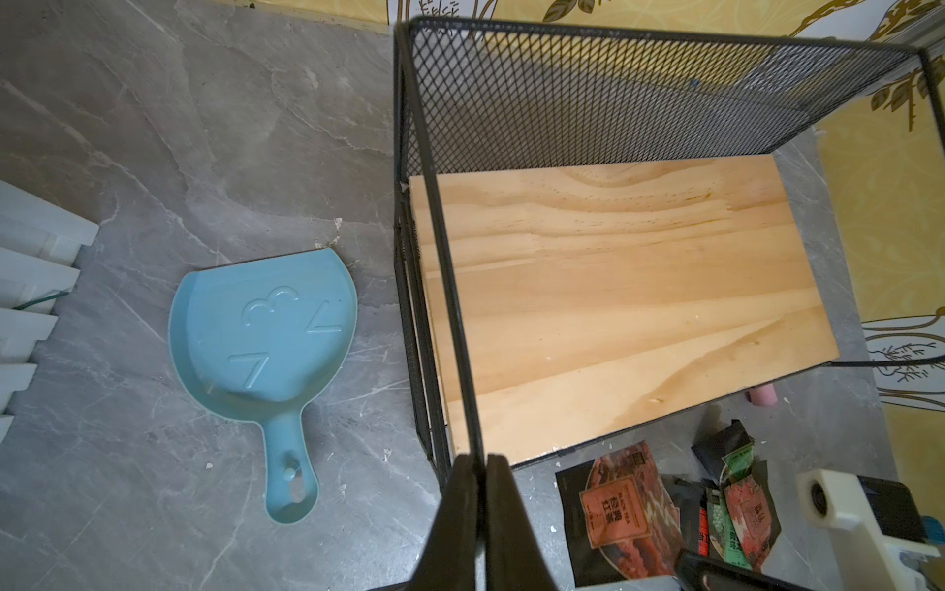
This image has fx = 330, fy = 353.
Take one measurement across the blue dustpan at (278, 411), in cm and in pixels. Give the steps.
Real span ≈ 20.4 cm
Edge pixels: (252, 262), (297, 520)
Span in pixels = √((297 − 252)² + (520 − 262)²) = 262 px
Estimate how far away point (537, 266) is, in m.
0.186
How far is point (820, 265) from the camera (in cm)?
49.0
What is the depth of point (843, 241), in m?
0.529
